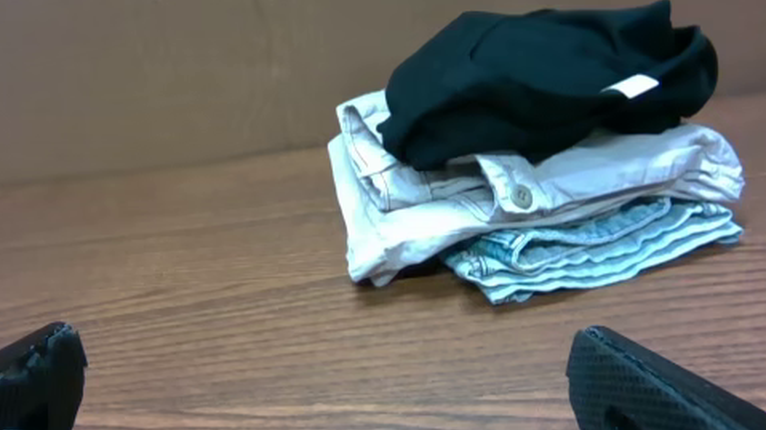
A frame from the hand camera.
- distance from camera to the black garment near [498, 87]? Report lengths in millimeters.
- about 330 mm
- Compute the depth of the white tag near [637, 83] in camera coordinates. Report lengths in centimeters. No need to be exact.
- about 33 cm
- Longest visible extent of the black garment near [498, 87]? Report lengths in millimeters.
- about 239 mm
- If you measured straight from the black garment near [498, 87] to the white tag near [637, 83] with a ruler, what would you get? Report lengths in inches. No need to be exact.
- about 3 in
